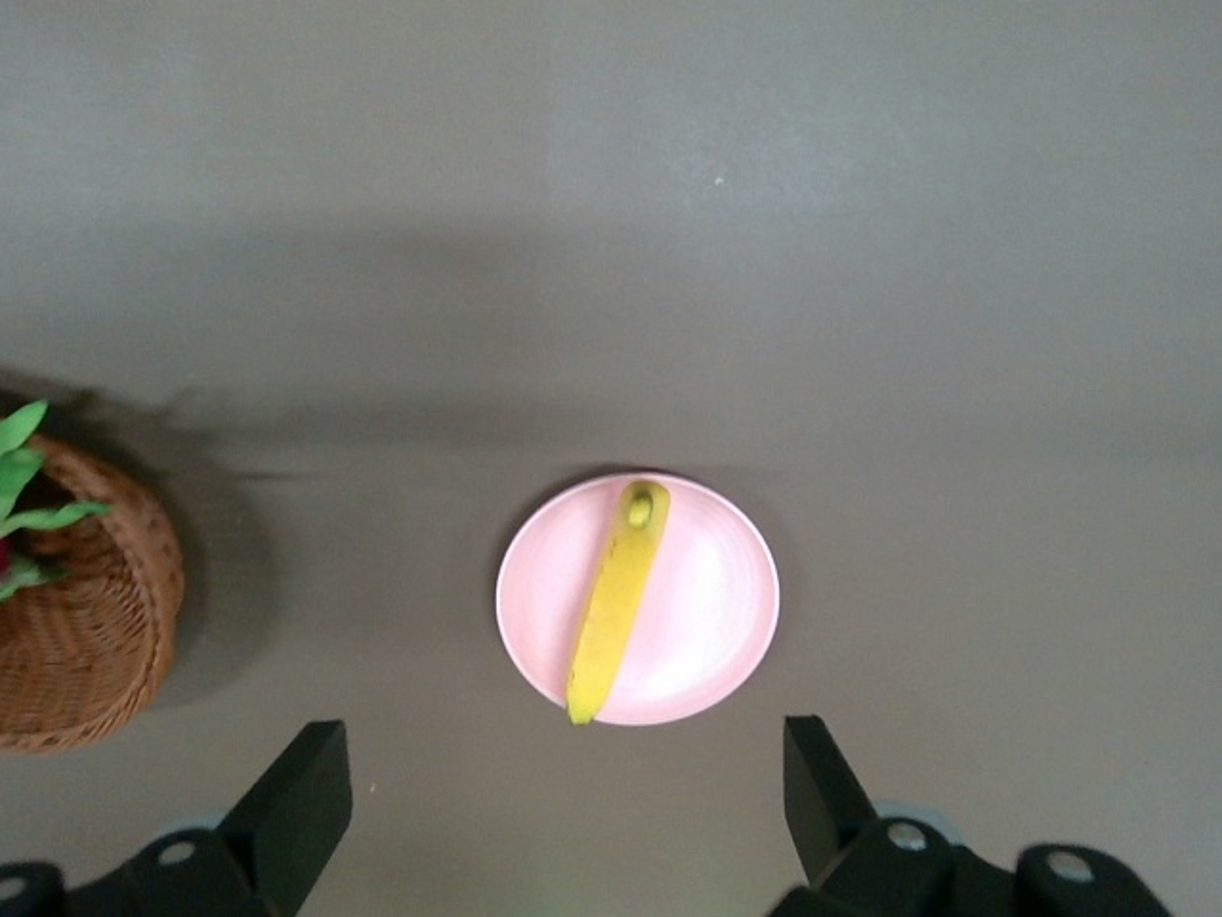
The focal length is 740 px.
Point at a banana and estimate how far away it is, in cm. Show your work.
Pixel: (642, 511)
Edges: (578, 722), (650, 483)
Apparent size = sqrt((650 - 578)^2 + (722 - 483)^2) = 250 px
True size: about 18.1 cm
Depth = focal length * true size / apparent size = 740 * 18.1 / 250 = 53.6 cm
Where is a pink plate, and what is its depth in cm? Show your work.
Pixel: (707, 619)
Edges: (497, 599), (778, 599)
Apparent size = 778 - 497 = 281 px
True size: about 19.8 cm
Depth = focal length * true size / apparent size = 740 * 19.8 / 281 = 52.1 cm
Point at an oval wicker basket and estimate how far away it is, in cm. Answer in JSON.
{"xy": [86, 639], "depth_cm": 52.5}
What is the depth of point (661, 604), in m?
0.535
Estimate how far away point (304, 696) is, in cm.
56.6
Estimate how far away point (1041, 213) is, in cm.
45.9
